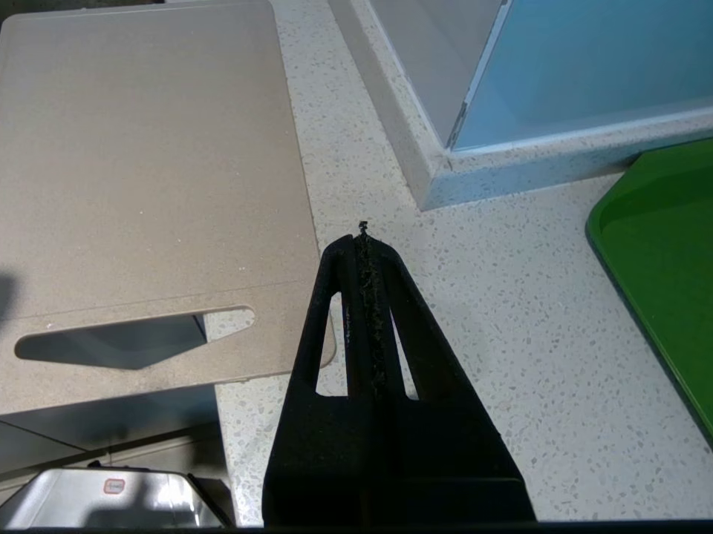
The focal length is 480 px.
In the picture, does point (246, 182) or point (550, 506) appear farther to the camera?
point (246, 182)

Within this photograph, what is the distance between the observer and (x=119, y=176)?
34.6 cm

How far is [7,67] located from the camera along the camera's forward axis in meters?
0.392

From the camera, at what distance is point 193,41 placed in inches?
16.73

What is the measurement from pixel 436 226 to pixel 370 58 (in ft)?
0.492

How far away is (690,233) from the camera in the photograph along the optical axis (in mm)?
373

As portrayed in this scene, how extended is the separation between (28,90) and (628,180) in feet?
1.590

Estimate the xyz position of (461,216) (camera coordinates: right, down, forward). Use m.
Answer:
(0.075, -0.037, 0.357)

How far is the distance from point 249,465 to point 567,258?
25.4cm

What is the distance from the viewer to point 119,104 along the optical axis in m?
0.381

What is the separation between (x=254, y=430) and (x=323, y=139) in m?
0.227

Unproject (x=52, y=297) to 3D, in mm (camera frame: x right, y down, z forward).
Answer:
(-201, 20, 297)

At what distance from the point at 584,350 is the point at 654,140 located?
0.171m

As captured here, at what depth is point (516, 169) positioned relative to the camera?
0.350 meters

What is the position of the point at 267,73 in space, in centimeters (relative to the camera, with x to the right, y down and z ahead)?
(-7.9, -16.9, 41.2)

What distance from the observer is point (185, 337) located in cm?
30.3

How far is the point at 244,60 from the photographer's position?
418 millimetres

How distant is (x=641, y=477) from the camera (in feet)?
0.930

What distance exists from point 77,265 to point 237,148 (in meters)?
0.146

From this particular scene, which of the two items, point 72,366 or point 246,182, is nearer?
point 72,366

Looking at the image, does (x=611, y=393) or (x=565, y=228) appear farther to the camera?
(x=565, y=228)
